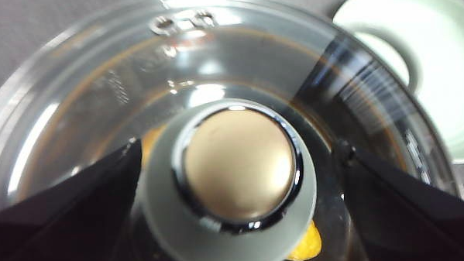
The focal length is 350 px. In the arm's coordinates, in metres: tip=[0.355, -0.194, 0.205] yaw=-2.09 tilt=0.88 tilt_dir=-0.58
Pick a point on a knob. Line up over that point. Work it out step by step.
Knob: at (236, 166)
Spot straight below the gripper: (237, 149)
Offset right in the picture ≈ -0.001 m
Offset up in the picture ≈ -0.009 m
Picture right, in the arm's axes = (cos(yaw), sin(yaw)) = (cos(-2.09), sin(-2.09)) = (-0.496, -0.868)
Picture up, in the arm's axes = (-sin(yaw), cos(yaw)) = (0.868, -0.496)
Move = offset right · picture right + offset up · picture up = -0.001 · (-0.496, -0.868) + (-0.009) · (0.868, -0.496) = (-0.007, 0.005) m
Goal = tip + move = (0.355, -0.194) + (-0.007, 0.005) = (0.348, -0.189) m
Distance to move = √((-0.007)² + 0.005²) = 0.009 m
Lined up already (within 0.02 m)? 0.009 < 0.02, so yes
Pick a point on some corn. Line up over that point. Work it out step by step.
Corn: at (309, 249)
Spot straight below the gripper: (237, 149)
Offset right in the picture ≈ 0.051 m
Offset up in the picture ≈ -0.026 m
Picture right, in the arm's axes = (cos(yaw), sin(yaw)) = (cos(-2.09), sin(-2.09)) = (-0.496, -0.868)
Picture up, in the arm's axes = (-sin(yaw), cos(yaw)) = (0.868, -0.496)
Move = offset right · picture right + offset up · picture up = 0.051 · (-0.496, -0.868) + (-0.026) · (0.868, -0.496) = (-0.048, -0.031) m
Goal = tip + move = (0.355, -0.194) + (-0.048, -0.031) = (0.307, -0.225) m
Distance to move = √((-0.048)² + (-0.031)²) = 0.057 m
Lined up already (within 0.02 m)? 0.057 ≥ 0.02, so no
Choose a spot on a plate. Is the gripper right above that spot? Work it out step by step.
Plate: at (426, 63)
Spot straight below the gripper: (237, 149)
Offset right in the picture ≈ 0.213 m
Offset up in the picture ≈ 0.157 m
Picture right, in the arm's axes = (cos(yaw), sin(yaw)) = (cos(-2.09), sin(-2.09)) = (-0.496, -0.868)
Picture up, in the arm's axes = (-sin(yaw), cos(yaw)) = (0.868, -0.496)
Move = offset right · picture right + offset up · picture up = 0.213 · (-0.496, -0.868) + 0.157 · (0.868, -0.496) = (0.031, -0.263) m
Goal = tip + move = (0.355, -0.194) + (0.031, -0.263) = (0.386, -0.457) m
Distance to move = √(0.031² + (-0.263)²) = 0.265 m
Lined up (within 0.02 m)? 0.265 ≥ 0.02, so no
